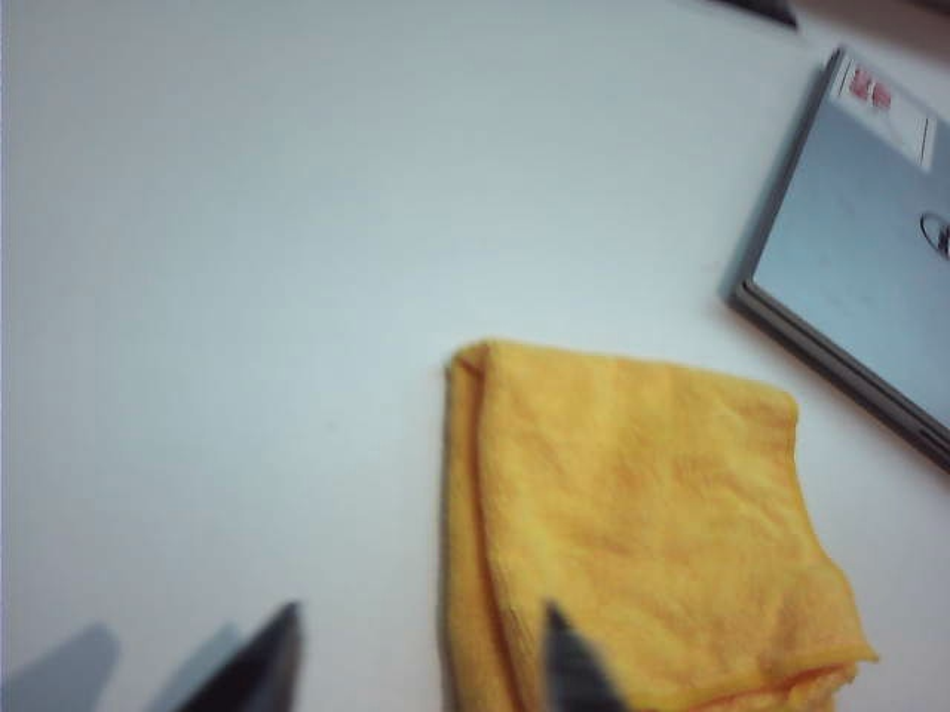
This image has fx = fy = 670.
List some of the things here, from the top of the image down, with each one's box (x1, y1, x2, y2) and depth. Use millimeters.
1. silver laptop: [732, 49, 950, 467], 388 mm
2. folded yellow cloth: [447, 343, 876, 712], 257 mm

